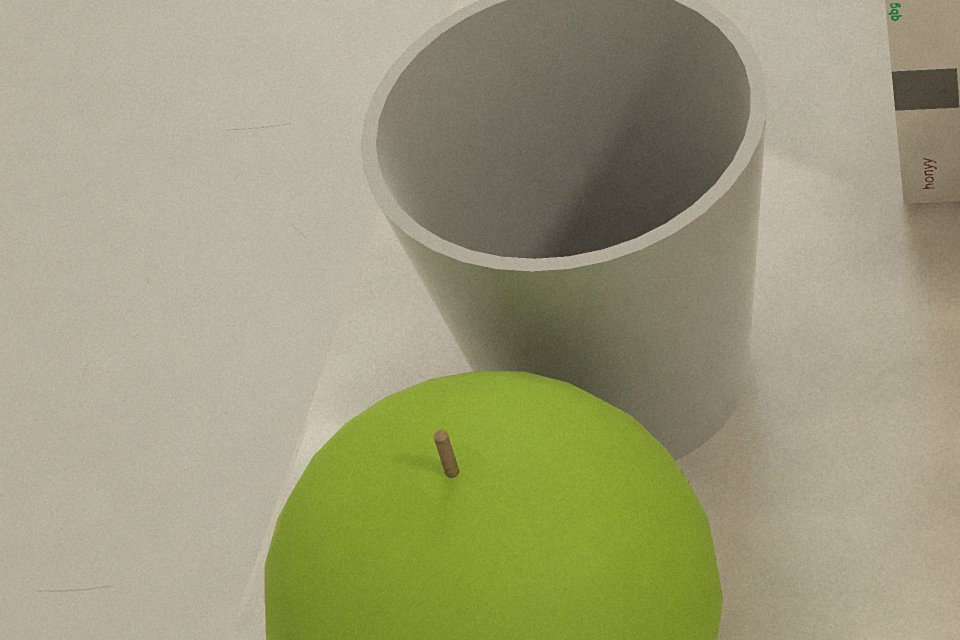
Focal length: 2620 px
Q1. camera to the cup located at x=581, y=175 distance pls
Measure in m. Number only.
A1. 0.547

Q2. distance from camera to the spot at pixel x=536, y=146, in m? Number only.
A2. 0.541

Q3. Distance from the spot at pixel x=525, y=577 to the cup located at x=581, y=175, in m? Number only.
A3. 0.135

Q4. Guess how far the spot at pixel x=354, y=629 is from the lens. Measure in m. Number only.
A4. 0.441

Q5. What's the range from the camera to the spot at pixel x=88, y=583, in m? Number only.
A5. 1.574

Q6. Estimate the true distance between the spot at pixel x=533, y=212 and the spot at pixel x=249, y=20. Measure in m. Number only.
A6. 1.353

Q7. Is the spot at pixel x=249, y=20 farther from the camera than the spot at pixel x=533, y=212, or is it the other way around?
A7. spot at pixel x=249, y=20

